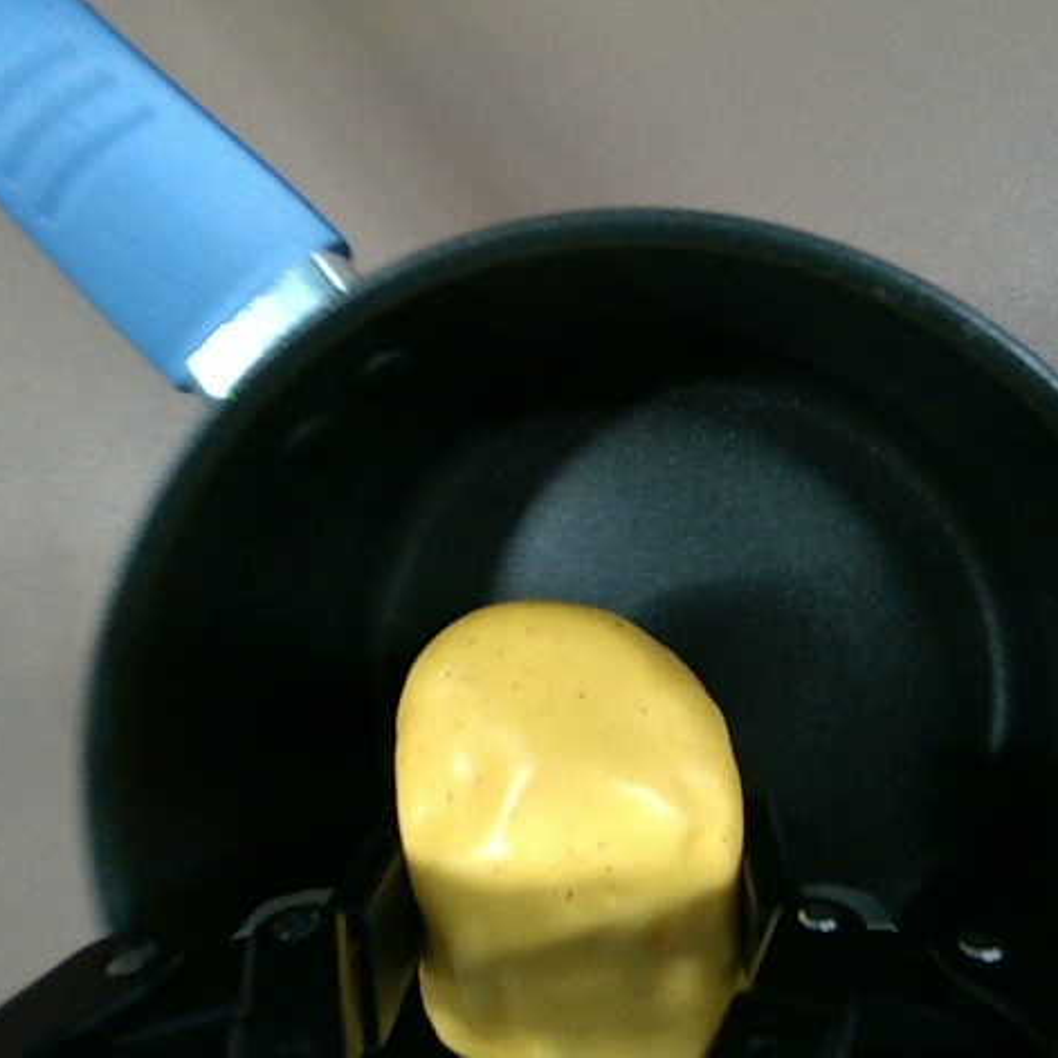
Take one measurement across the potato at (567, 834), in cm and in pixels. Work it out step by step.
Real span: about 5.3 cm
Edges: (404, 858), (744, 810)
Span in the image = sqrt((744 - 404)^2 + (858 - 810)^2) = 343 px
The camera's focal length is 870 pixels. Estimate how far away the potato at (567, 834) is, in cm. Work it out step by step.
Depth = focal length * real span / span in the image = 870 * 5.3 / 343 = 13.4 cm
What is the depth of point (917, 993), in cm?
10.5
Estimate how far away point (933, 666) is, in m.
0.19
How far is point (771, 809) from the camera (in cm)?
15.0
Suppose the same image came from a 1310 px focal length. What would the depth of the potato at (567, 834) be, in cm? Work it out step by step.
Depth = focal length * real span / span in the image = 1310 * 5.3 / 343 = 20.2 cm
